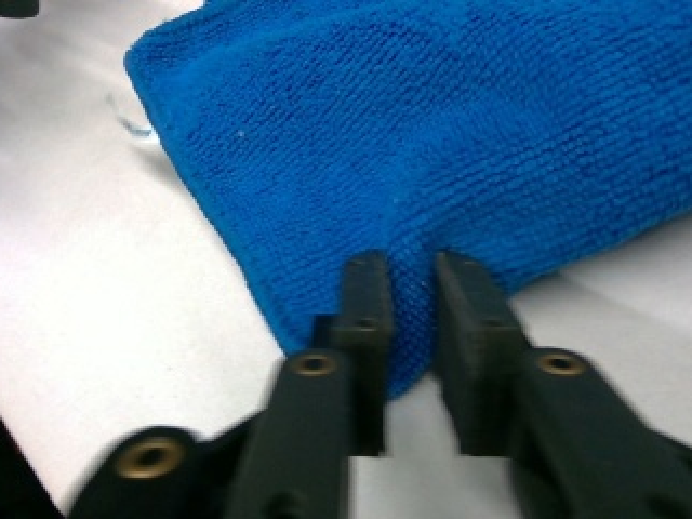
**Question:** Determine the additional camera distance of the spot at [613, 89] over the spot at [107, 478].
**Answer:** 1.3 inches

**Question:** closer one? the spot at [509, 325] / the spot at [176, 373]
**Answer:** the spot at [509, 325]

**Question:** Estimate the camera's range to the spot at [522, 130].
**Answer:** 3.7 inches

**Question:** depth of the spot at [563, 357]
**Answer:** 2.6 inches

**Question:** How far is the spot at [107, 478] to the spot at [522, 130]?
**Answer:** 3.5 inches

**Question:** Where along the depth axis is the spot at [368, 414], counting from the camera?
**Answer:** 2.9 inches

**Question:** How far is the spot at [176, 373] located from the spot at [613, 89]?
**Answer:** 4.9 inches

